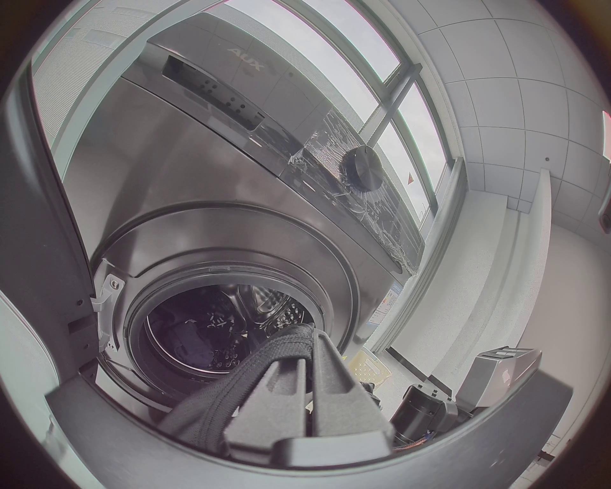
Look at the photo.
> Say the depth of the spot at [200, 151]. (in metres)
0.123 metres
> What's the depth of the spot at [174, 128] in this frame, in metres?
0.106 metres
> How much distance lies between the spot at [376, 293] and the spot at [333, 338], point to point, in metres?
0.127 metres
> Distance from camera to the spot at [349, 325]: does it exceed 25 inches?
no
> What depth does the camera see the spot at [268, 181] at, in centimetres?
15.9 centimetres
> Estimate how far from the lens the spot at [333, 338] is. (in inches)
12.1 inches
